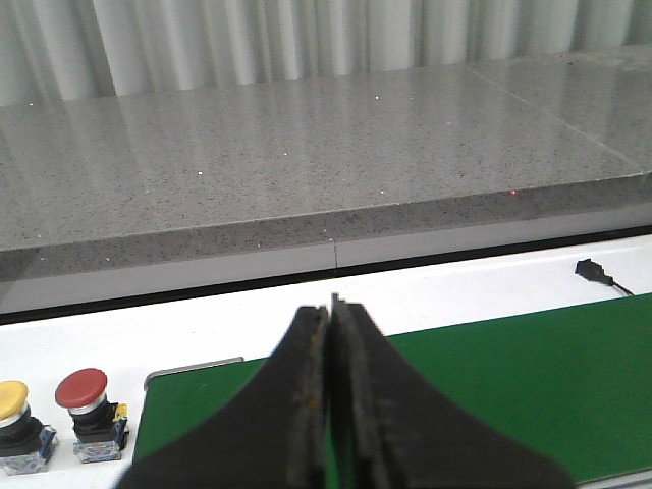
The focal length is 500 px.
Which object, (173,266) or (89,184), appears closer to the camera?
(173,266)

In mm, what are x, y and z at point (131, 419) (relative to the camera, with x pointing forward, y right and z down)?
(459, -177, 180)

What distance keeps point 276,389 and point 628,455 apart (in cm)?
33.0

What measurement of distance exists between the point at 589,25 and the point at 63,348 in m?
1.26

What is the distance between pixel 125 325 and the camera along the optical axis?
22.35 inches

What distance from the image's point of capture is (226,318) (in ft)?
1.86

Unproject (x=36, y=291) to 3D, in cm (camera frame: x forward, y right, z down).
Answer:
(58.0, -33.5, 8.1)

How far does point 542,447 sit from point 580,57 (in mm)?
1043

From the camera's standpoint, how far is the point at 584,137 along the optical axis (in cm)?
70.8

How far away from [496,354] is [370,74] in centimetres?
84.4

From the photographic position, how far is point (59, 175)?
0.72m

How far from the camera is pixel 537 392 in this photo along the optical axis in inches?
14.26

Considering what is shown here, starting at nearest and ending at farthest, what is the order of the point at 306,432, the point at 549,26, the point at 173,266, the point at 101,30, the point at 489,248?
the point at 306,432, the point at 173,266, the point at 489,248, the point at 101,30, the point at 549,26

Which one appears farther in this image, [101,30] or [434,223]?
[101,30]

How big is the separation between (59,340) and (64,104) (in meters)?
0.69

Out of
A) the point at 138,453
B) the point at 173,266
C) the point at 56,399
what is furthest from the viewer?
the point at 173,266

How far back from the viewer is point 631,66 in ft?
3.39

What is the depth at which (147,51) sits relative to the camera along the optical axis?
1.07m

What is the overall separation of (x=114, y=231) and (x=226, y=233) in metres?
0.12

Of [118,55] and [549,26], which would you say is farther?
[549,26]

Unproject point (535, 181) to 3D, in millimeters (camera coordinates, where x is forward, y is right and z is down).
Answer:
(598, 248, -48)

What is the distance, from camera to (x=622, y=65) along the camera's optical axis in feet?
3.40

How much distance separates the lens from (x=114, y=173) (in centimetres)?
71.0
